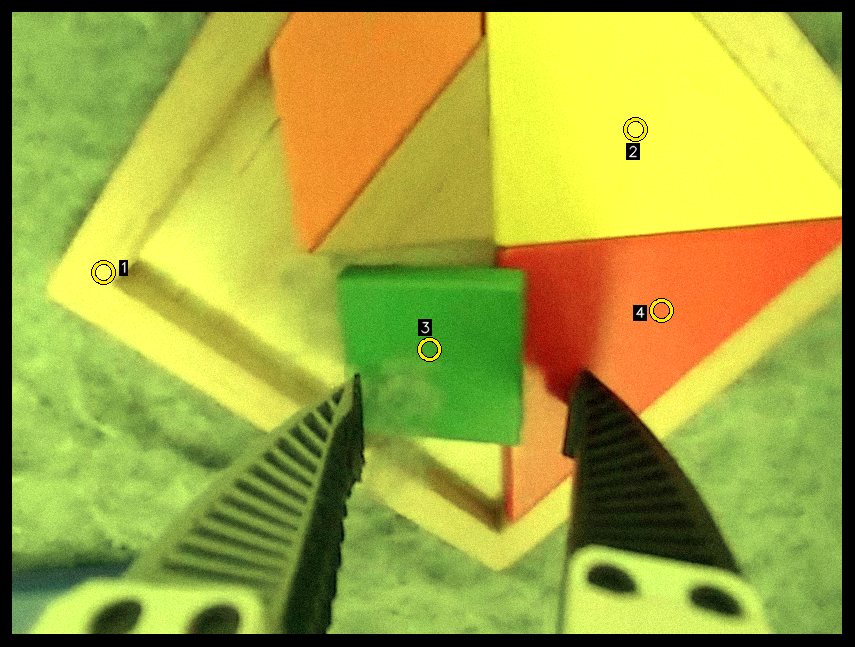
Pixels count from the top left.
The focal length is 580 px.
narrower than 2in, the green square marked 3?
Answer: Yes.
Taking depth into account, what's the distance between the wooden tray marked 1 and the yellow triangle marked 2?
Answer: Approximately 4.1in.
